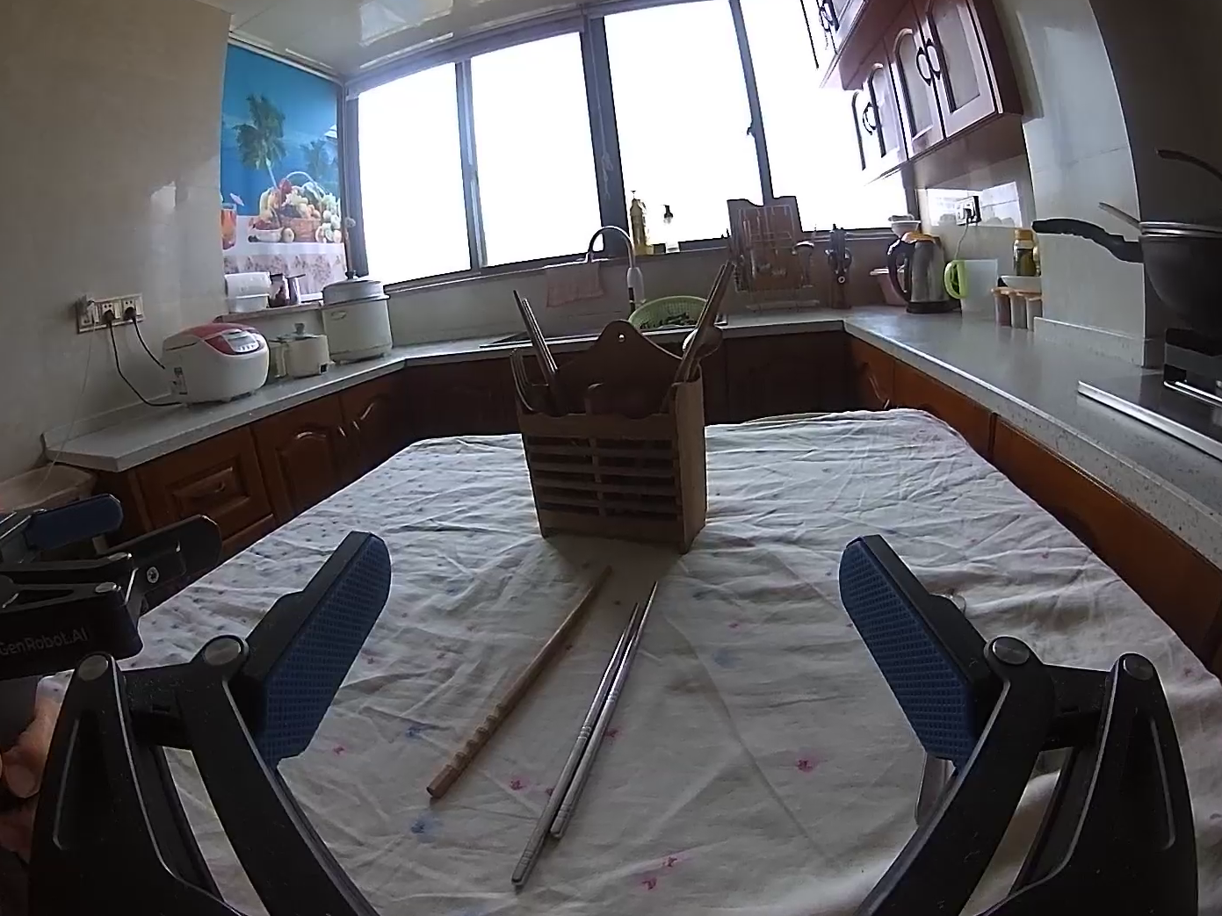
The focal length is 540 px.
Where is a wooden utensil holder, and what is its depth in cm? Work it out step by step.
Pixel: (607, 475)
Opposite edges: (532, 488), (705, 462)
Apparent size = √((705 − 532)² + (488 − 462)²) = 175 px
Actual size ≈ 15.6 cm
Depth = focal length × actual size / apparent size = 540 × 15.6 / 175 = 48.1 cm
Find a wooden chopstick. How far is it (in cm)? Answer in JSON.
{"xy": [534, 669], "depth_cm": 28.8}
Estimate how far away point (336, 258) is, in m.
2.390
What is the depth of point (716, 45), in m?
2.070
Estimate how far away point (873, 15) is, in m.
1.157
